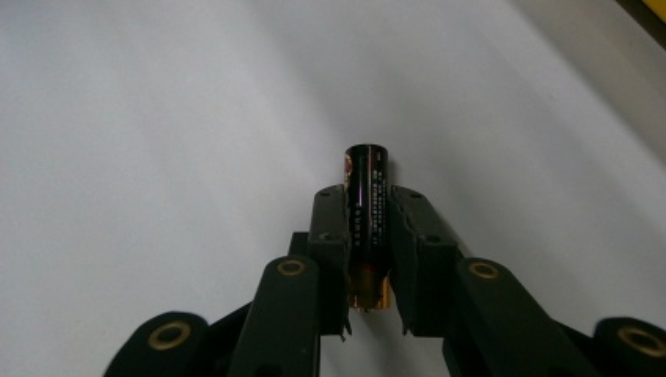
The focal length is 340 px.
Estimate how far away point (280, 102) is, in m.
0.127
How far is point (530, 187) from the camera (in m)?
0.117
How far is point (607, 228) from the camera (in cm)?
11.2
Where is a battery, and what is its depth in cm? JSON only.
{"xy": [366, 156], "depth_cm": 9.3}
